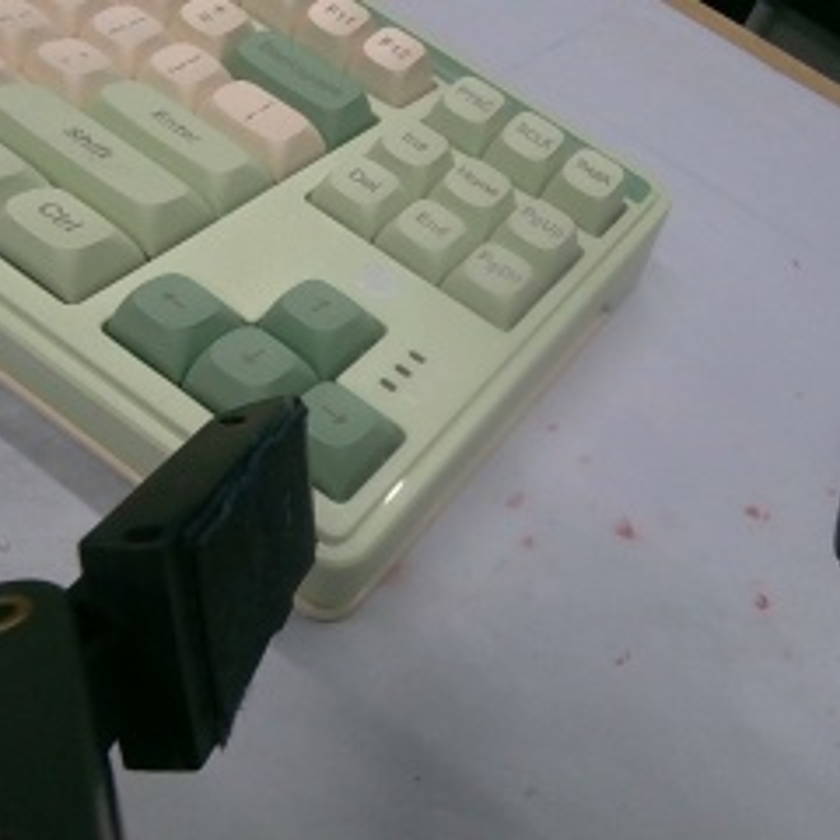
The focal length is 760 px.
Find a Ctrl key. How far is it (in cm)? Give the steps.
Location: (50, 236)
Edges: (35, 280), (89, 211)
Size in the image = √((89 − 35)² + (280 − 211)²) = 88 px
Physical size ≈ 1.7 cm
Depth = focal length × physical size ÷ size in the image = 760 × 1.7 ÷ 88 = 14.7 cm
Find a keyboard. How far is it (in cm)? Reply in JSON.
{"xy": [211, 204], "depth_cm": 16.5}
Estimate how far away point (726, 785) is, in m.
0.150
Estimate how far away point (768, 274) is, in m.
0.272
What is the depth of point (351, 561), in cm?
13.3
